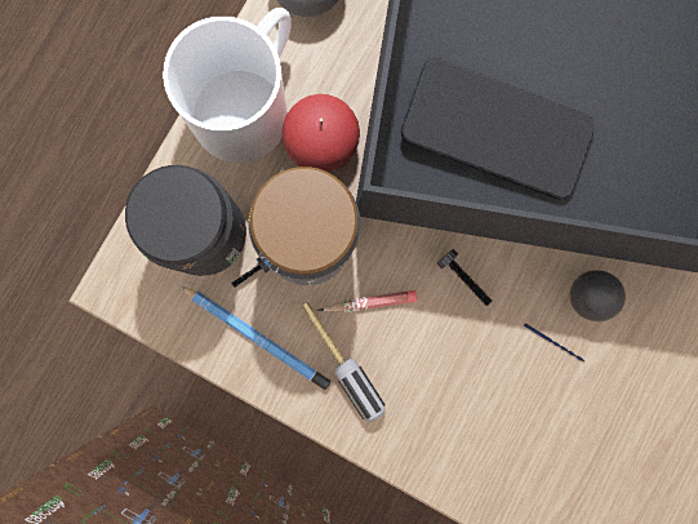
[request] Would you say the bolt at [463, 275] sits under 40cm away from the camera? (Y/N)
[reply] N
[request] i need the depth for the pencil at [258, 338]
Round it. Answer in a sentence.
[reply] The camera is 53cm from the pencil at [258, 338].
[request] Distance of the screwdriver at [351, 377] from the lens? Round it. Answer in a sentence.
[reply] I'd estimate 52cm.
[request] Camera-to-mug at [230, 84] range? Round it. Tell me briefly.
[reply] 55cm.
